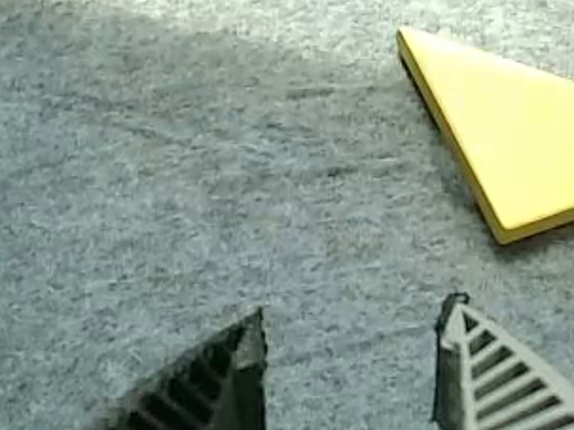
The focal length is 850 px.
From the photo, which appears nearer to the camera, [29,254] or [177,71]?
[29,254]

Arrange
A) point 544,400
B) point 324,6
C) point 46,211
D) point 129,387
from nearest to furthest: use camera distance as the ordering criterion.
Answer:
point 544,400 < point 129,387 < point 46,211 < point 324,6

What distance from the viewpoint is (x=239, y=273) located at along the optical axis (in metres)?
0.21

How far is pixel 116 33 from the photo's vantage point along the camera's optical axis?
0.25 m

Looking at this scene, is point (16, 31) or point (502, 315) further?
point (16, 31)

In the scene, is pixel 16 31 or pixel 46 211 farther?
pixel 16 31

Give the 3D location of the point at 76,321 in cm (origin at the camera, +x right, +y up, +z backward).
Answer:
(-5.1, -2.6, -20.8)

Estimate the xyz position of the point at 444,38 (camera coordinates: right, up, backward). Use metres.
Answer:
(0.045, 0.050, -0.242)

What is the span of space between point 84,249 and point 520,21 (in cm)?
13.6

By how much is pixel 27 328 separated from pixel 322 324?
0.07 m

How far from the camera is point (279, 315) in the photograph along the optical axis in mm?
205

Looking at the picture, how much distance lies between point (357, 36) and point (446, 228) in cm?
6.6

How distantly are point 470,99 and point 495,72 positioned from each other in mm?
11

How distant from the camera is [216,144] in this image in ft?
0.75

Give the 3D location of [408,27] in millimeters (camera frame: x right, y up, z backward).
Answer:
(35, 54, -245)

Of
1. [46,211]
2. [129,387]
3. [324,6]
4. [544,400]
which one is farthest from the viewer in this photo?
[324,6]

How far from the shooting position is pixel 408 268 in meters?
0.21

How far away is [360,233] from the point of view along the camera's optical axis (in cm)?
21.4

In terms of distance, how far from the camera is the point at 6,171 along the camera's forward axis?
231 millimetres

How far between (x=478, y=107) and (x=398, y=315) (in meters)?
0.06

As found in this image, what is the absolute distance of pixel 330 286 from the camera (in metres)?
0.21

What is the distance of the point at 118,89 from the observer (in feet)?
0.79

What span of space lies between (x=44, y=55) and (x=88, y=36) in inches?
0.53
